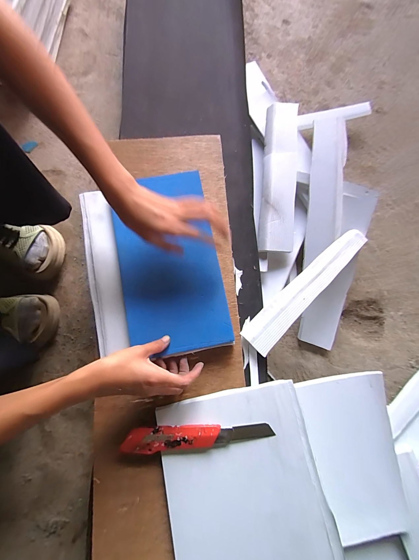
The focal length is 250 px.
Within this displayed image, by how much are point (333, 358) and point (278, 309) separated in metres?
0.164

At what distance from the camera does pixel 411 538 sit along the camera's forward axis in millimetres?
337

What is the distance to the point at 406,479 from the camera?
360mm

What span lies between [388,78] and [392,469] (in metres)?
0.789

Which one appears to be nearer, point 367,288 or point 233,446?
point 233,446

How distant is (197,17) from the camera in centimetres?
50.2

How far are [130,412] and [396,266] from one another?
55.5cm

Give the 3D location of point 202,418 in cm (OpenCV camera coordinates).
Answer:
(-1.1, 19.6, 35.0)

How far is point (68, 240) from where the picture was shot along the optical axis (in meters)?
0.504

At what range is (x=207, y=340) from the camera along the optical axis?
36.0 cm

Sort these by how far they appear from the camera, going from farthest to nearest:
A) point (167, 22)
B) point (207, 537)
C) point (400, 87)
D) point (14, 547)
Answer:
point (400, 87) → point (167, 22) → point (14, 547) → point (207, 537)

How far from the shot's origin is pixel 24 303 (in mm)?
432

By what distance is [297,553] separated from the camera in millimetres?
309

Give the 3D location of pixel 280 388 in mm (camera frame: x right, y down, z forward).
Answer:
(103, 157, 357)

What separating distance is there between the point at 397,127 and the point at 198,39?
46.3 centimetres

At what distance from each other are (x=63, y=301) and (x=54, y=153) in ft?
1.071

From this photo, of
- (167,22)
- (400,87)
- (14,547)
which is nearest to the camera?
(14,547)

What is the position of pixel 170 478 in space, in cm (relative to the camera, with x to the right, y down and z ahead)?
(-5.3, 27.3, 33.9)

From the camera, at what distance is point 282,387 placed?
35.7cm

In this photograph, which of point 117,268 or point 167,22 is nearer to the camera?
point 117,268

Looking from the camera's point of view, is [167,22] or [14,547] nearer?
[14,547]

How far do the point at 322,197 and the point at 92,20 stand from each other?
2.298ft

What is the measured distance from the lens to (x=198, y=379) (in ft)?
1.227
